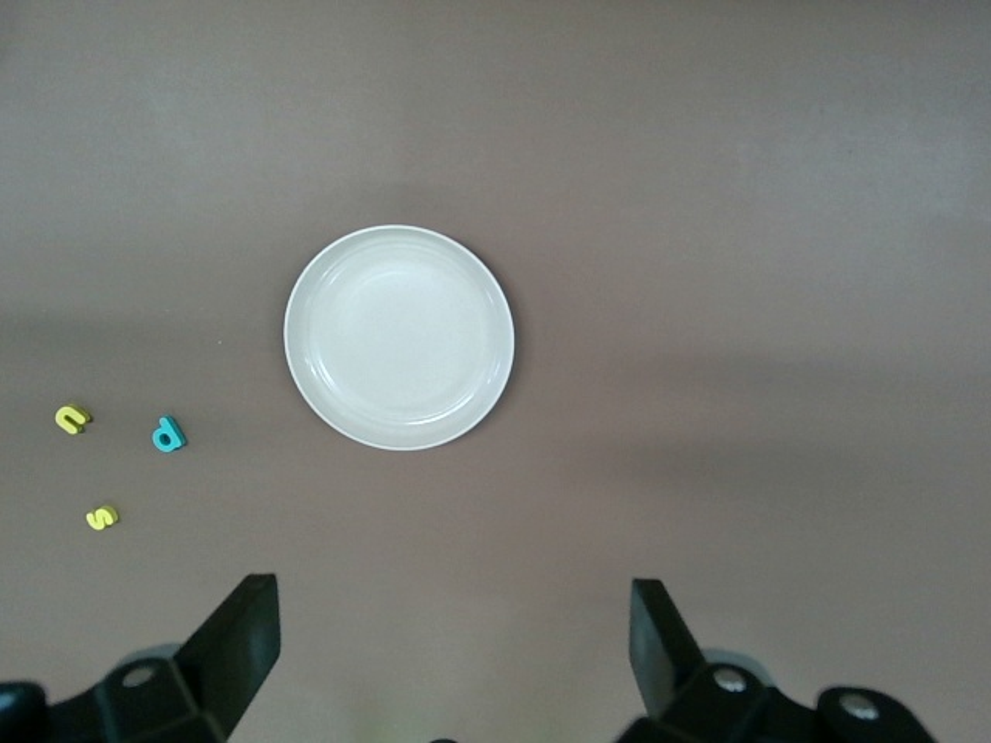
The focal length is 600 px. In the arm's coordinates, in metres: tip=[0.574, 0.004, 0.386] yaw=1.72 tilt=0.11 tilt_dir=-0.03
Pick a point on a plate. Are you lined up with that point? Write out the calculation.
Plate: pixel (400, 344)
Where the gripper would land: (490, 347)
Offset right in the image ≈ -0.081 m
Offset up in the image ≈ 0.003 m
Image right, in the arm's axes = (cos(yaw), sin(yaw)) = (cos(1.72), sin(1.72)) = (-0.149, 0.989)
Image up, in the arm's axes = (-sin(yaw), cos(yaw)) = (-0.989, -0.149)
Move = offset right * image right + offset up * image up = -0.081 * (-0.149, 0.989) + 0.003 * (-0.989, -0.149) = (0.009, -0.081) m
Target = tip + move = (0.574, 0.004) + (0.009, -0.081) = (0.583, -0.077) m
Length of the move = sqrt(0.009^2 + (-0.081)^2) = 0.081 m
Lined up (within 0.02 m)? 0.081 >= 0.02, so no
